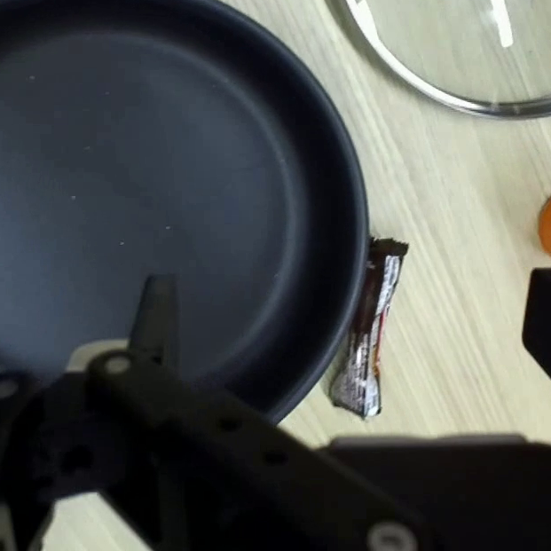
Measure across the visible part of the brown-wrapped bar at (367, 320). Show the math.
Physical size ≈ 11.8 cm
Opposite edges: (352, 411), (382, 238)
Apparent size = √((382 - 352)² + (411 - 238)²) = 176 px
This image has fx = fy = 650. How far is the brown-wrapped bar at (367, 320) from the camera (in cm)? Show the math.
Distance = focal length × physical size / apparent size = 650 × 11.8 / 176 = 43.6 cm
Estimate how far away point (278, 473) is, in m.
0.079
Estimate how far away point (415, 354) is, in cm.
46.1
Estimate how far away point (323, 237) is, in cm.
39.4
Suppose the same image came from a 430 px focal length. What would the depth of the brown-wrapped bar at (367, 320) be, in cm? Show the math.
Distance = focal length × physical size / apparent size = 430 × 11.8 / 176 = 28.8 cm
